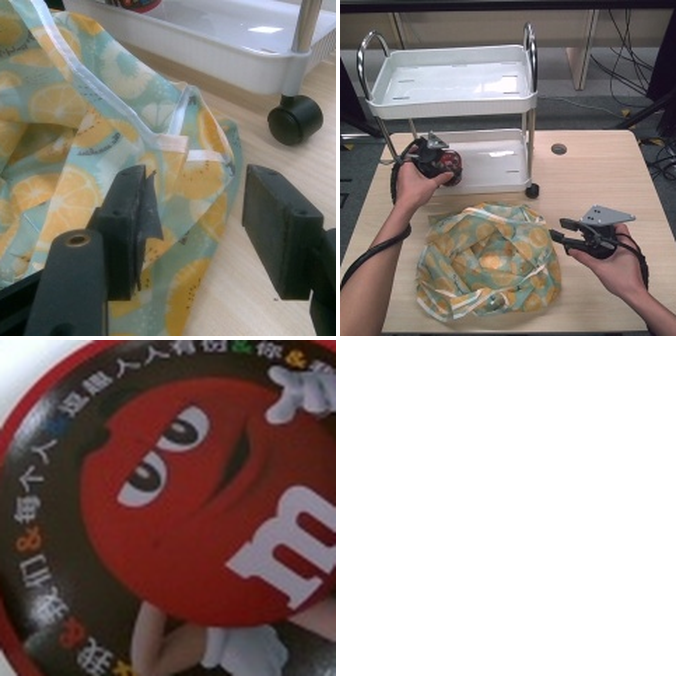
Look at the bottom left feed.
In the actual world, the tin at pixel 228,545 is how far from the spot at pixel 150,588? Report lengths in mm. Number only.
11
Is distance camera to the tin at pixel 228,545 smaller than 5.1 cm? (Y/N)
N
